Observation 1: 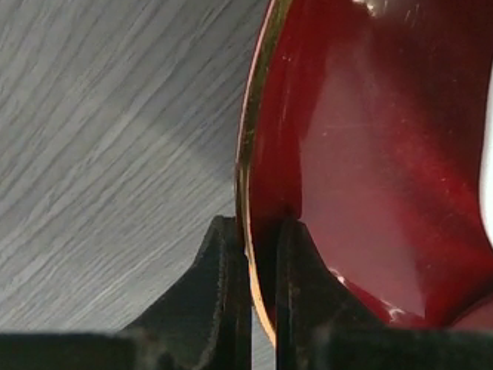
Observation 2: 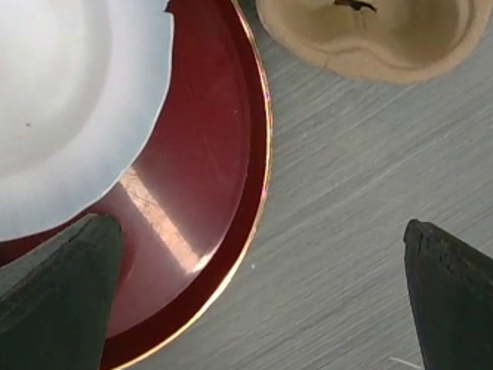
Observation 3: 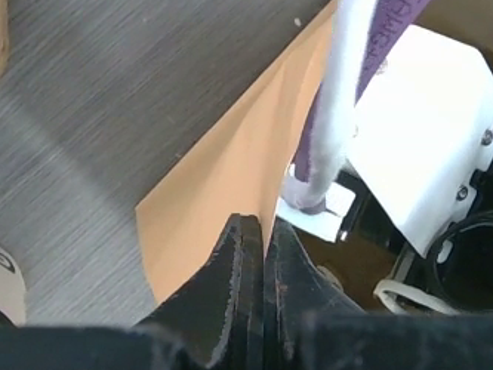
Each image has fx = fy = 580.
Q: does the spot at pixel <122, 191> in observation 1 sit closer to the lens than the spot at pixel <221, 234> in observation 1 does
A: no
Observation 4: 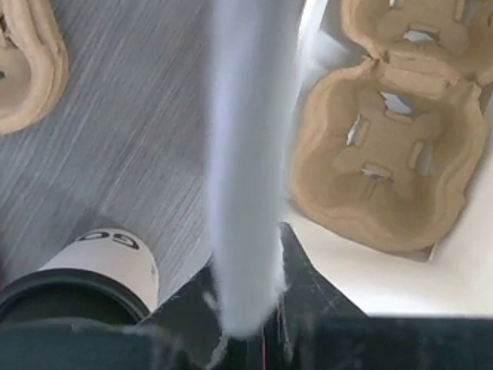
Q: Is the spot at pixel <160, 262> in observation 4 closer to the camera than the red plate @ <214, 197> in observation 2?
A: no
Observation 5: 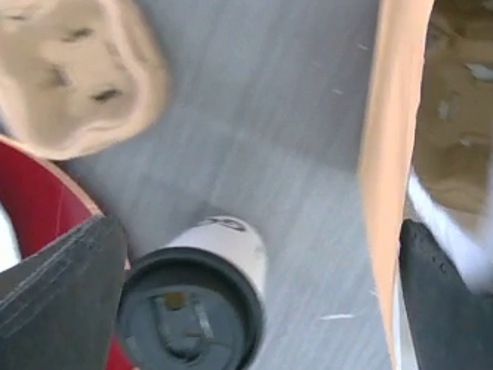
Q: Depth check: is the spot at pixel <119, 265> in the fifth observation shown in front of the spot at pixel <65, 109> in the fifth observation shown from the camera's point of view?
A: yes
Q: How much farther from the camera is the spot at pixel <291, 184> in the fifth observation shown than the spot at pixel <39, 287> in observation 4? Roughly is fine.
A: 14 cm
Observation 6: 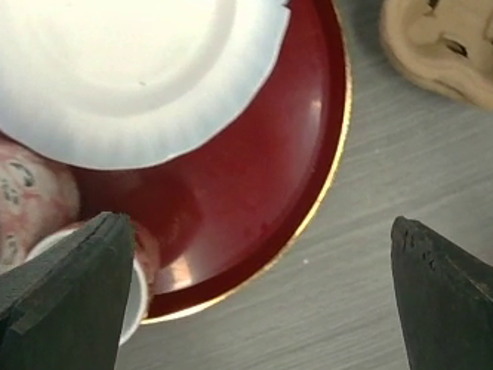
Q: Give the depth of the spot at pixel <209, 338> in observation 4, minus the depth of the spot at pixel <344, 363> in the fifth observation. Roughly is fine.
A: -38 cm
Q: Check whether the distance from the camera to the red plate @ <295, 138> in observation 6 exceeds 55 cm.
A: no
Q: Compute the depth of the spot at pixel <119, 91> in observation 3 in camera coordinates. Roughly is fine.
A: 35 cm
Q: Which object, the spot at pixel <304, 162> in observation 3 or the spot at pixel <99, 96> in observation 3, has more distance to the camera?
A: the spot at pixel <99, 96> in observation 3
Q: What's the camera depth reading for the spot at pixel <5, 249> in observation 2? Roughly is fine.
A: 35 cm
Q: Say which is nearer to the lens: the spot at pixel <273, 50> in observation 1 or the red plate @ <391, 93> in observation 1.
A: the spot at pixel <273, 50> in observation 1
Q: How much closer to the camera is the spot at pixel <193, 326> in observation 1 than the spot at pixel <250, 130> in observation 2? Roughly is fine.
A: 25 cm
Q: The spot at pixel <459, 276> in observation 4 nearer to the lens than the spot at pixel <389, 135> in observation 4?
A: yes
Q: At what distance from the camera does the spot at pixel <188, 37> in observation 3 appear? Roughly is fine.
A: 36 cm
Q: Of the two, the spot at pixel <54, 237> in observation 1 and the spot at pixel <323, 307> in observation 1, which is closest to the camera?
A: the spot at pixel <323, 307> in observation 1
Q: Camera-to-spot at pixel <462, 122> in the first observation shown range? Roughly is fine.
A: 13 cm
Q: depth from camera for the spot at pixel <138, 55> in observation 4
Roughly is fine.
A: 36 cm
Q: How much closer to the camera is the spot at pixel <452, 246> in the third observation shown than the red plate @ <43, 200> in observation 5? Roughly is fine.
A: 25 cm
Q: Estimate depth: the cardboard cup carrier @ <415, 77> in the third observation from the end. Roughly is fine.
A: 32 cm
